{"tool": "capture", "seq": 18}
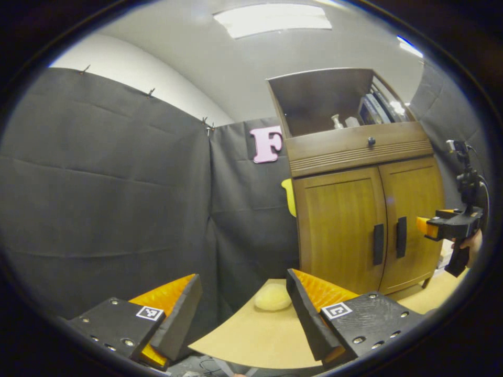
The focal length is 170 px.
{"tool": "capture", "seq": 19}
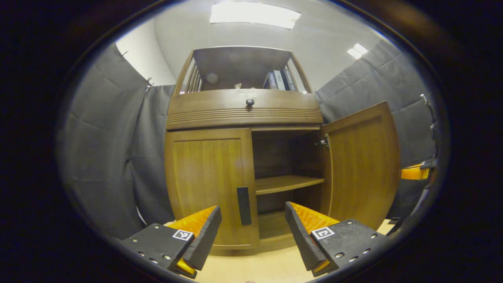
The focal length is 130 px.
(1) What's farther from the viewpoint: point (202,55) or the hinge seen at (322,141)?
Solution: Point (202,55).
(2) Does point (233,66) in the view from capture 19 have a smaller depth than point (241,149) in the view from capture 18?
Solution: Yep.
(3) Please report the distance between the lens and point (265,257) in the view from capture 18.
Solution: 93.1 cm.
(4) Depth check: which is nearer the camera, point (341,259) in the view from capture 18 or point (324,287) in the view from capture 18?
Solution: Point (324,287) in the view from capture 18.
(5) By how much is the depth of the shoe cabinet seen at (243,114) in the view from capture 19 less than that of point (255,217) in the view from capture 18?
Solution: 59.4 cm.
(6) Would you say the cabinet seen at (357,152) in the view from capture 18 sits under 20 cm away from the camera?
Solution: Nope.
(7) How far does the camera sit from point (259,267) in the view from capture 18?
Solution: 93.2 cm.
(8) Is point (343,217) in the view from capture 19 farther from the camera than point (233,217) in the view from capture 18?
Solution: Nope.
